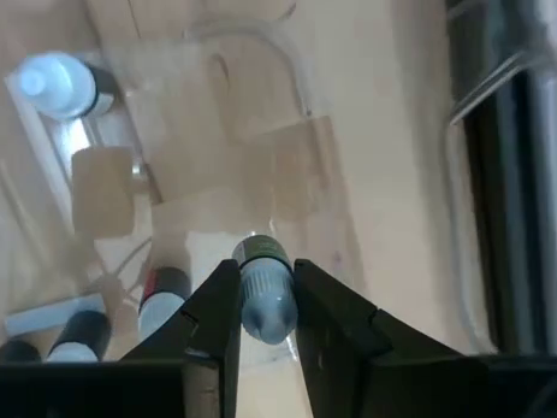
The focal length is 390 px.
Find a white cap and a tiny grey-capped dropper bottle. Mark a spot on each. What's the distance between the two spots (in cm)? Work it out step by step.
White cap: pixel (54, 78), depth ≈ 10.1 cm
Tiny grey-capped dropper bottle: pixel (268, 311), depth ≈ 9.2 cm
Gap across the image ≈ 8.0 cm
Depth gap = 10.1 - 9.2 = 0.9 cm
Total distance = √(gap across the image² + depth gap²) = √(8.0² + 0.9²) = 8.1 cm
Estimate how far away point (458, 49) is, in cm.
15.3
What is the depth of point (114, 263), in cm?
16.2
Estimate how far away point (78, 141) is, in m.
0.15
